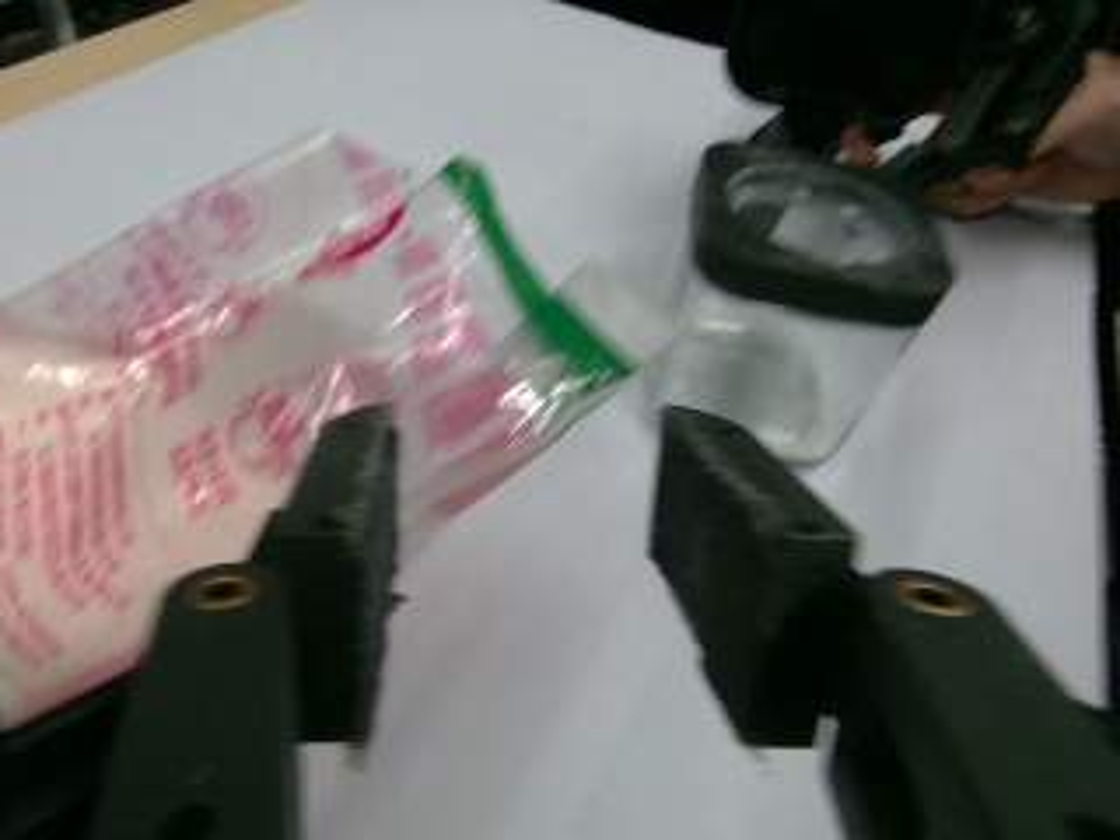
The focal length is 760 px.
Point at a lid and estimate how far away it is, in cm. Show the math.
Location: (810, 229)
Edges: (693, 207), (946, 264)
Apparent size = √((946 − 693)² + (264 − 207)²) = 259 px
Actual size ≈ 7.4 cm
Depth = focal length × actual size / apparent size = 760 × 7.4 / 259 = 21.7 cm
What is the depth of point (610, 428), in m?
0.28
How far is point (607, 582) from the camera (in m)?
0.23
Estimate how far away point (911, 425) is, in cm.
29.4
